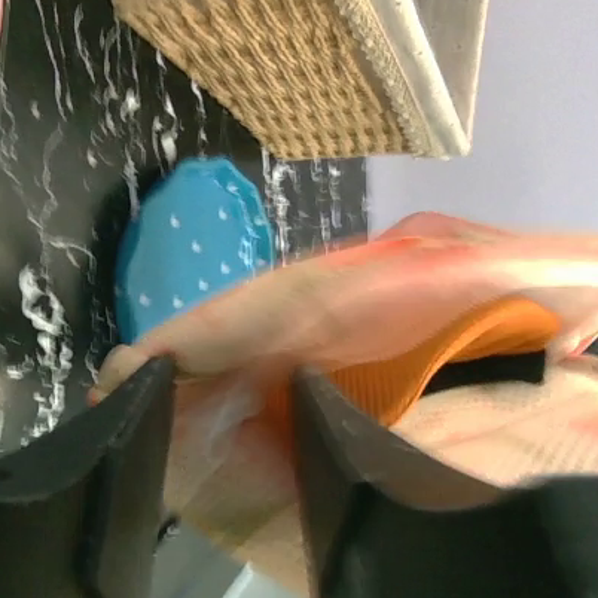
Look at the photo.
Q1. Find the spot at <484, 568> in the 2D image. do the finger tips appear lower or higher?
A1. The finger tips are higher in the 2D image.

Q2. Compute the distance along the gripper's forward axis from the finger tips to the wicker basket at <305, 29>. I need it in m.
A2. To be level with the wicker basket at <305, 29>, the gripper must still advance 0.277 metres.

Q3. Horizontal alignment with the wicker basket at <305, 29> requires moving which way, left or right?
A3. The lateral correction needed for the wicker basket at <305, 29> is to the right.

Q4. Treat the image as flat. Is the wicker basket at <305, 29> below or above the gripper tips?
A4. In the image, the wicker basket at <305, 29> is above the gripper tips.

